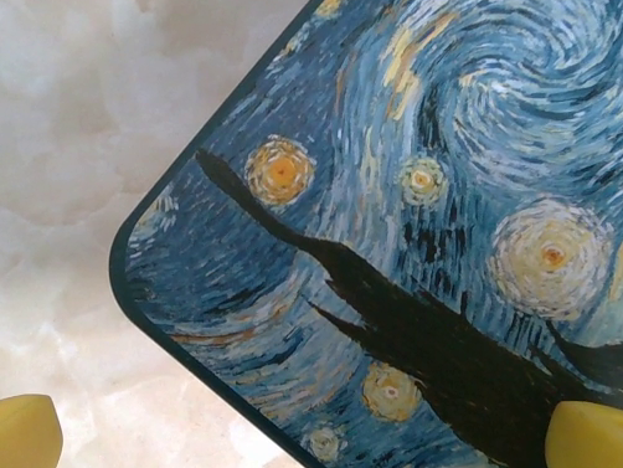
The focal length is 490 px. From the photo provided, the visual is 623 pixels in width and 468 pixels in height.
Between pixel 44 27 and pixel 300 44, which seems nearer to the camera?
pixel 300 44

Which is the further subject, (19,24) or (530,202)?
(19,24)

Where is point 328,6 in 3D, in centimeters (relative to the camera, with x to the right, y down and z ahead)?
(0.3, -4.4, 9.6)

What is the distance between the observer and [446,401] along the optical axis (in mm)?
91

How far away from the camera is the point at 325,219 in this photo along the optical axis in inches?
3.61

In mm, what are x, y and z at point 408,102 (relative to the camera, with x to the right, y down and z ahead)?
(18, -25, 94)

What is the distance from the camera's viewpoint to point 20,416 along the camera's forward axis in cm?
8.1

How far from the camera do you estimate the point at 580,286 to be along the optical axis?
0.301ft

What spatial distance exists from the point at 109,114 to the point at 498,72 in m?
0.130

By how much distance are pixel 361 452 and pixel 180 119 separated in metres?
0.125

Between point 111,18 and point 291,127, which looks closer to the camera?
point 291,127

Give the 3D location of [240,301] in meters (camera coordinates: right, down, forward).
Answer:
(-0.013, 0.012, 0.090)

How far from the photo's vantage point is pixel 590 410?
8.6 centimetres

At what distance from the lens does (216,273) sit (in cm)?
9.0

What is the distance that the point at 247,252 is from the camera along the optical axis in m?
0.091

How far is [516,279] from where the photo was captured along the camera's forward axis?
3.61 inches

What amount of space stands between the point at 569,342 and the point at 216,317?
2.60 inches

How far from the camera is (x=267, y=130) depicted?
93 millimetres

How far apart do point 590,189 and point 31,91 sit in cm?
17.3
